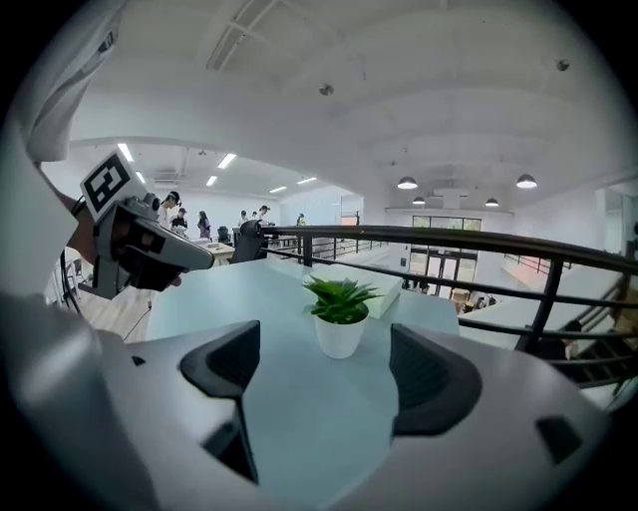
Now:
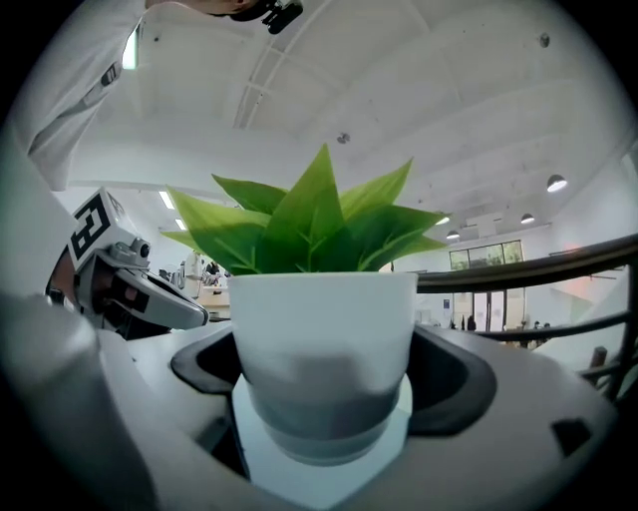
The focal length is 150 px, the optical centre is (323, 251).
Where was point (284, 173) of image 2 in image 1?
[259, 121]
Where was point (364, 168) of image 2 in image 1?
[342, 122]
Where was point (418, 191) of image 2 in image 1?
[392, 153]
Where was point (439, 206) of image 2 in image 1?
[410, 171]
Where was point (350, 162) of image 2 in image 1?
[328, 114]
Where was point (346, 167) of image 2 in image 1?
[323, 118]
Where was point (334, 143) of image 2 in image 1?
[315, 93]
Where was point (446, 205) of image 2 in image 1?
[417, 172]
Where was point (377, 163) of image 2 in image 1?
[356, 119]
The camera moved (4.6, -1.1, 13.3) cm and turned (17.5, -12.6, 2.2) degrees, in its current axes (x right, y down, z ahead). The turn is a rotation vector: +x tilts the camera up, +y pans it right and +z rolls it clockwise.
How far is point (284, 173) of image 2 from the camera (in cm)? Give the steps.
Same point in image 1: (259, 121)
Lens distortion: too large to triangulate
Depth by eye ≈ 248.2 cm
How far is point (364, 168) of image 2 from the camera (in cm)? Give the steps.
Same point in image 1: (342, 122)
Lens distortion: too large to triangulate
Depth by eye ≈ 352.8 cm
